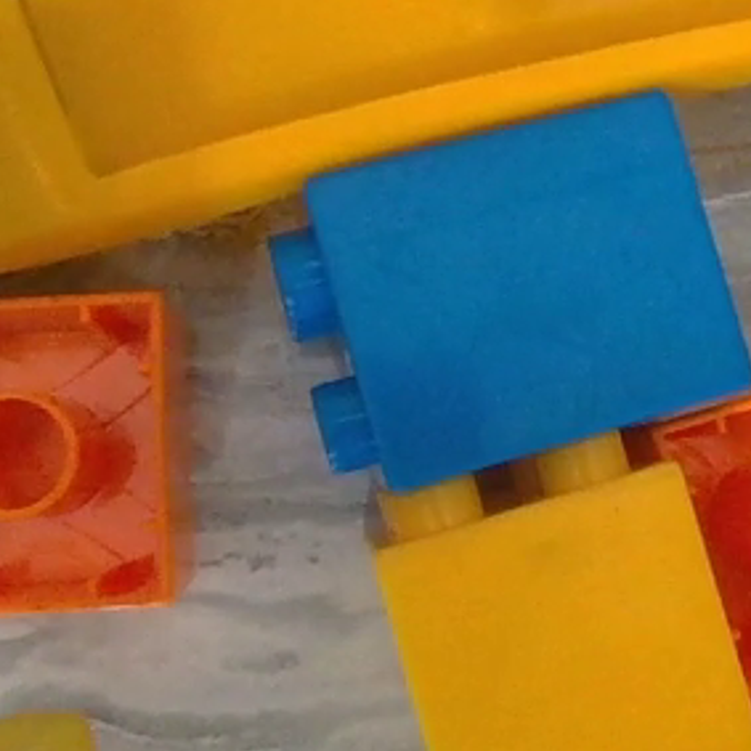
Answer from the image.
Suppose the yellow brick at <574, 672> and a cup placed at the exact middle of the image trade positions. Which way does the yellow brick at <574, 672> travel, right or left? left
To push the yellow brick at <574, 672> off the nearer of the photo's left and right edges, which side of it do I poke, left or right? left
